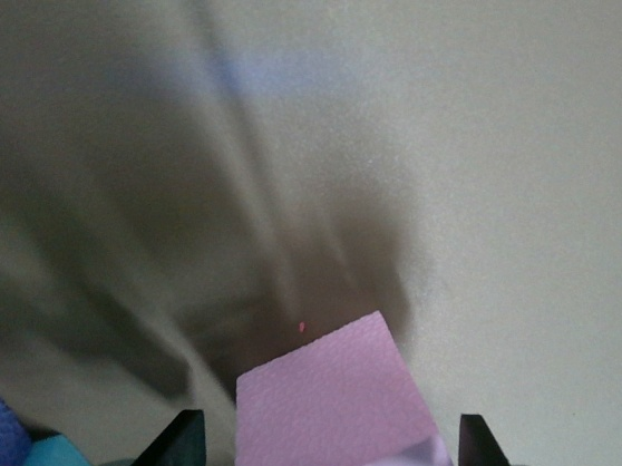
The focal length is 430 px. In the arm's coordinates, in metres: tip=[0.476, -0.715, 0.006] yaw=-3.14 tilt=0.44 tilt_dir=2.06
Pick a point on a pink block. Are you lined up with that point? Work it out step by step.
Pink block: pixel (333, 428)
Where the gripper would land: (327, 408)
Gap right in the image ≈ -0.003 m
Gap up in the image ≈ 0.035 m, ignoring height (the point only appears below the landing spot because of the viewpoint)
Image right, in the arm's axes = (cos(yaw), sin(yaw)) = (cos(-3.14), sin(-3.14)) = (-1.000, -0.002)
Image up, in the arm's axes = (-sin(yaw), cos(yaw)) = (0.002, -1.000)
Move = gap right · image right + gap up · image up = -0.003 · (-1.000, -0.002) + 0.035 · (0.002, -1.000) = (0.003, -0.035) m
Target = tip + move = (0.476, -0.715) + (0.003, -0.035) = (0.479, -0.750) m
Distance to move = √(0.003² + (-0.035)²) = 0.035 m
Lined up (within 0.02 m)? 0.035 ≥ 0.02, so no
